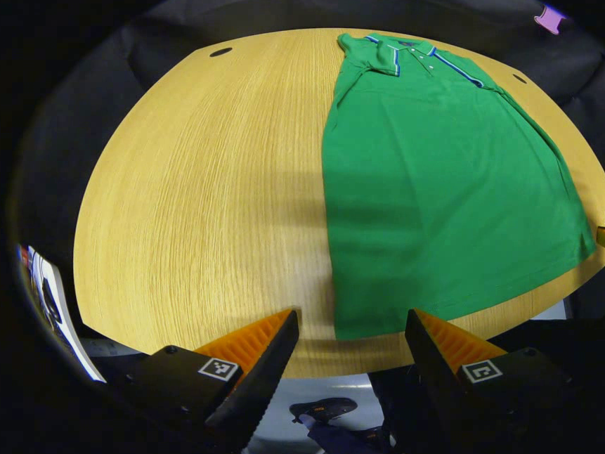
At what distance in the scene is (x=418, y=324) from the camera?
110 mm

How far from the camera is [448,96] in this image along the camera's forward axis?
0.707 feet

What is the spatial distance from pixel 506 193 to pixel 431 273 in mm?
141

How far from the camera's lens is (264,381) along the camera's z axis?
0.267 ft

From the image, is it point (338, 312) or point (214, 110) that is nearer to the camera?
point (338, 312)

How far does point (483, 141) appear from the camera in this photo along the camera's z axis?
185 mm

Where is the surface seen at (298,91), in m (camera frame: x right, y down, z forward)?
(-0.017, -0.188, 0.233)

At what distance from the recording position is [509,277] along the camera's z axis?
5.40 inches

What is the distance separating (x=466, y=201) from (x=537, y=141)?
23.9 cm

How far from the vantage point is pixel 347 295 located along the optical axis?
0.503ft

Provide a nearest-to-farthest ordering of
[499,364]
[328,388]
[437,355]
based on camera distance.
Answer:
[499,364] → [437,355] → [328,388]

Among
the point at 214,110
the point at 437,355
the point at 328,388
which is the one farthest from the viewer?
the point at 328,388

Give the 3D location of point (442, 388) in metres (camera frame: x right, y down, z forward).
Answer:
(0.055, 0.084, 0.061)

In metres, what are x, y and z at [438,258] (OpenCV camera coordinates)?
(0.107, 0.029, 0.153)

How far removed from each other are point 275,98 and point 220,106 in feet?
0.24

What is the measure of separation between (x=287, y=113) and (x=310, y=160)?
82mm

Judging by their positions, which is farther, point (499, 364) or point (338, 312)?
point (338, 312)

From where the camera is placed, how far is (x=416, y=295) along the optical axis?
0.15 meters

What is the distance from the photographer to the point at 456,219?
0.529 ft

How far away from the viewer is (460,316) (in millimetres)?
137

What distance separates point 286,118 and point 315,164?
0.08m

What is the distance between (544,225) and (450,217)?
143 mm

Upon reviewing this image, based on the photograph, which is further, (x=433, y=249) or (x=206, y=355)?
(x=433, y=249)
